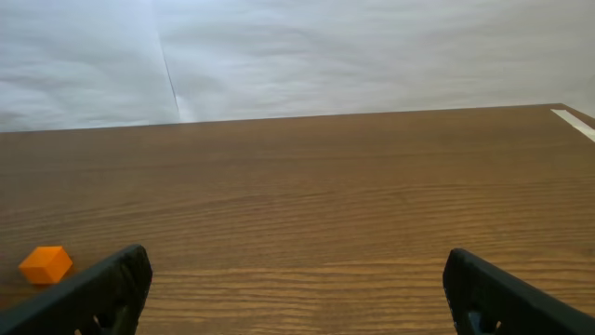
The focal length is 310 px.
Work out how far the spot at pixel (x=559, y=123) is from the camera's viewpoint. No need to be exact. Approximately 56cm.
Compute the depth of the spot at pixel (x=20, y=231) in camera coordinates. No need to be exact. Approximately 38cm.
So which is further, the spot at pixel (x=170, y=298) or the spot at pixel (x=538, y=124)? the spot at pixel (x=538, y=124)
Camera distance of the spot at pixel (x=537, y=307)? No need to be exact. I'd estimate 6cm.
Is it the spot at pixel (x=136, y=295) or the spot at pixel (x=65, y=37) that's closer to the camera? It looks like the spot at pixel (x=136, y=295) is nearer.
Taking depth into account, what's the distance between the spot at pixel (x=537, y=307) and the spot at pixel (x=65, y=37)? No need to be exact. I get 72cm.
